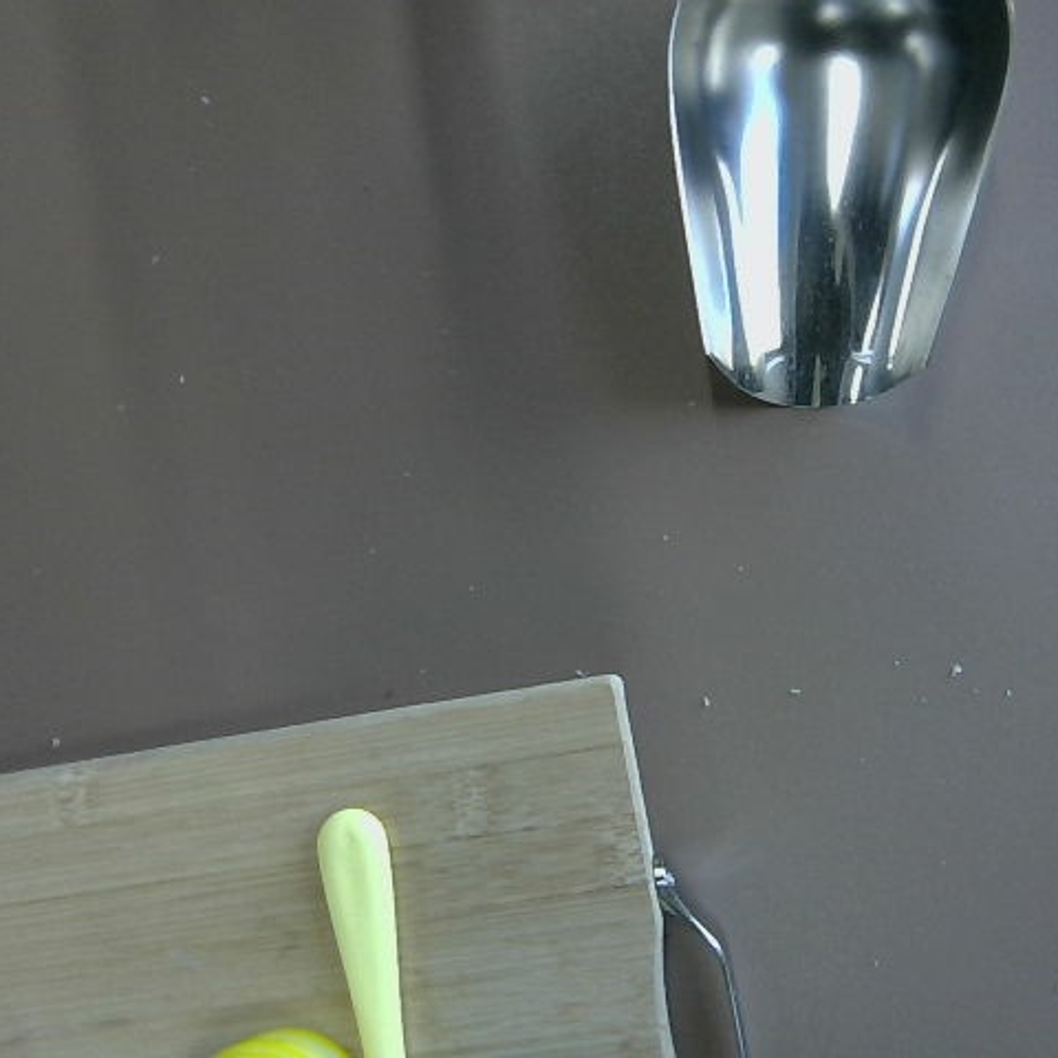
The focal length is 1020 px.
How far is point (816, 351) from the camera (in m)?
0.320
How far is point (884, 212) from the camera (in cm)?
31.0
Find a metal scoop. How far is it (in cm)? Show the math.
Location: (832, 120)
Edges: (682, 203), (973, 203)
Span in the image = 973 - 682 = 291 px
Actual span ~ 8.7 cm
Depth = focal length * actual span / span in the image = 1020 * 8.7 / 291 = 30.5 cm
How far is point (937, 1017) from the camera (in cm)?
32.7
